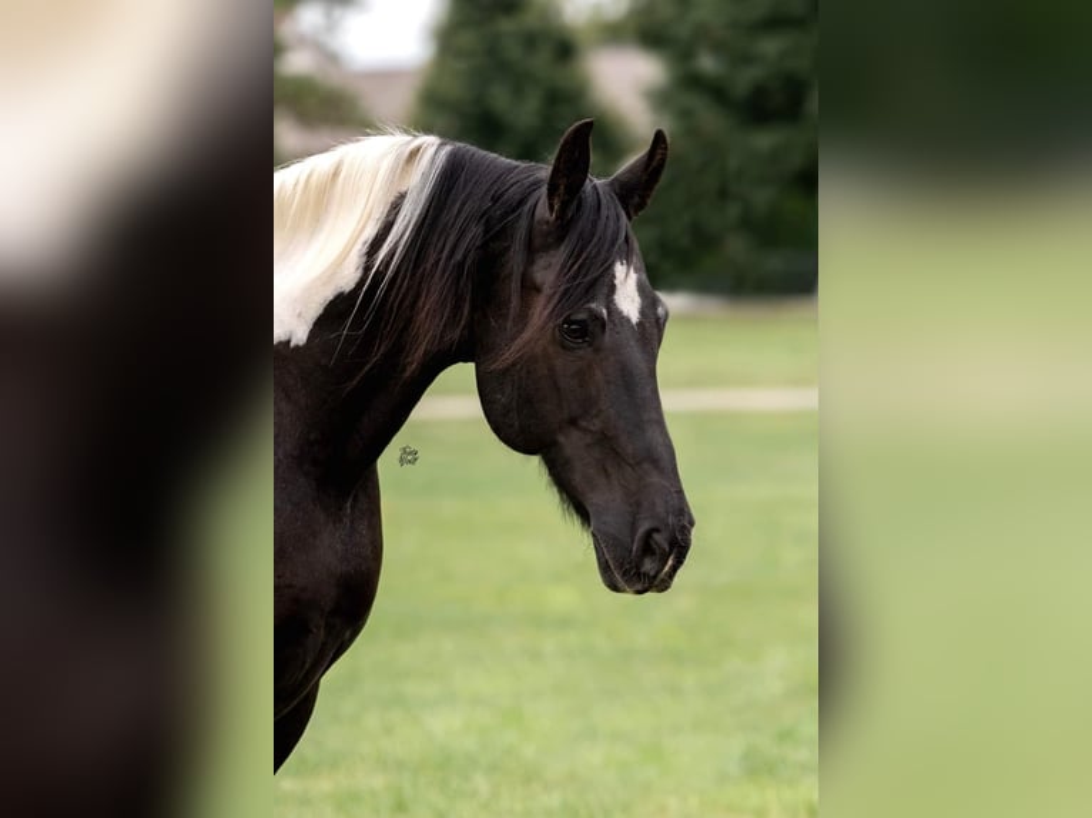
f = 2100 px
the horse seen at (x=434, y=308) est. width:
59 cm
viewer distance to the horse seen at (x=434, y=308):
280 cm
